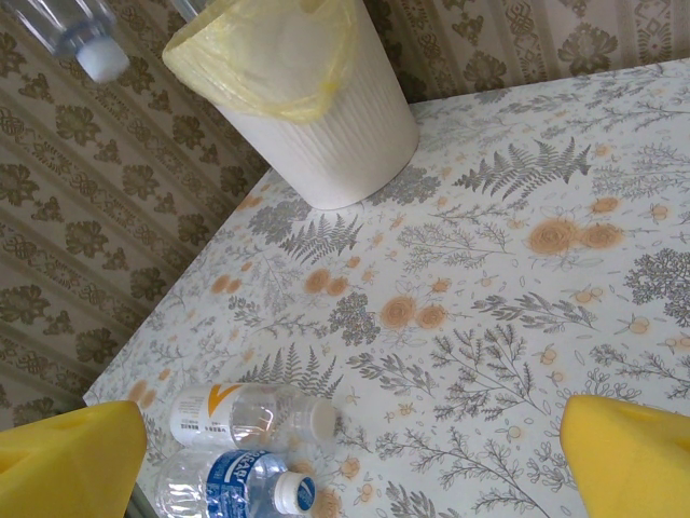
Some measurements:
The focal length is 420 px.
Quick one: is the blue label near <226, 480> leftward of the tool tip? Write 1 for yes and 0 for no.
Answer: 1
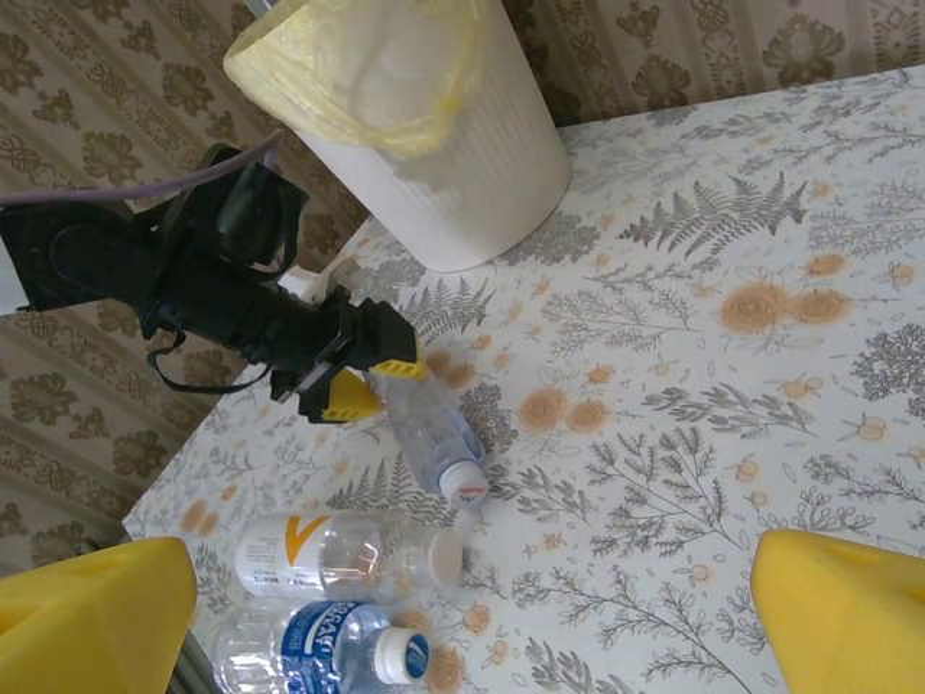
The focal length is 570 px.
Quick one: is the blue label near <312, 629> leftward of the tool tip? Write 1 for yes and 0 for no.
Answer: 1
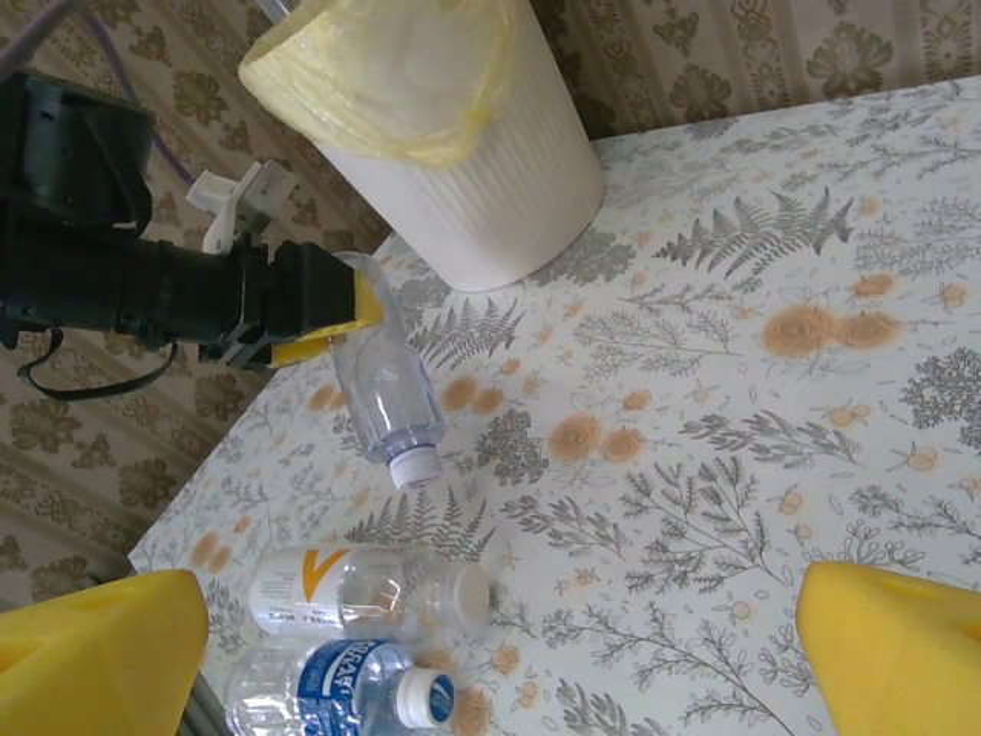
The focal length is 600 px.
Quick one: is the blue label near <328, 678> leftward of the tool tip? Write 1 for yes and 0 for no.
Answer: 1
